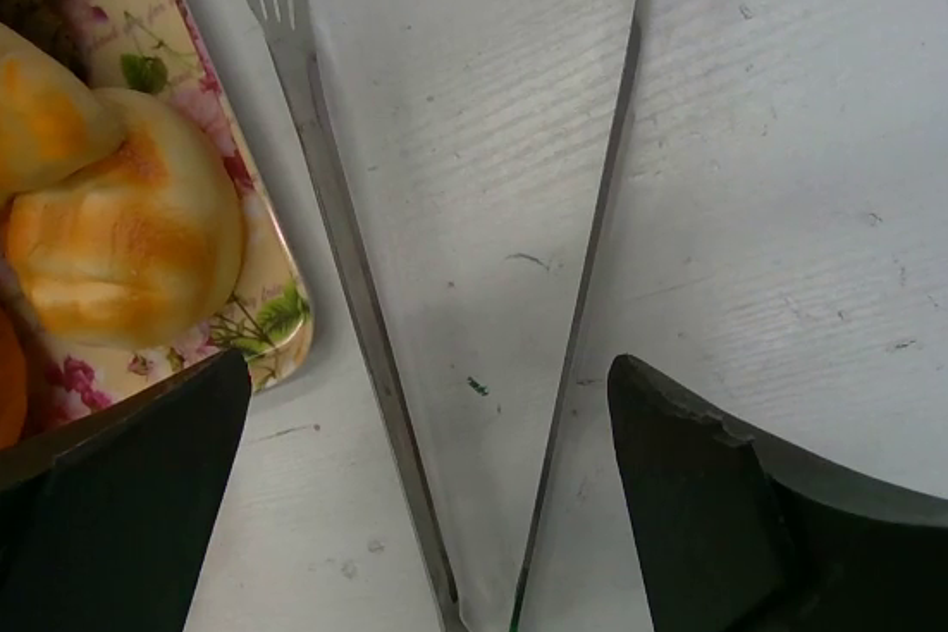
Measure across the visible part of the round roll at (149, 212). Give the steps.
Real span ≈ 7.7 cm
Edges: (55, 336), (208, 136)
Span in the image = sqrt((208 - 55)^2 + (336 - 136)^2) = 252 px
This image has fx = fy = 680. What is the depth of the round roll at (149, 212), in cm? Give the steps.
Depth = focal length * real span / span in the image = 680 * 7.7 / 252 = 20.8 cm
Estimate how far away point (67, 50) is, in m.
0.226
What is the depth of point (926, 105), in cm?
17.6
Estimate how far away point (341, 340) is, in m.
0.232
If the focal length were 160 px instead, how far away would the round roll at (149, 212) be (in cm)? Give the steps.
Depth = focal length * real span / span in the image = 160 * 7.7 / 252 = 4.9 cm
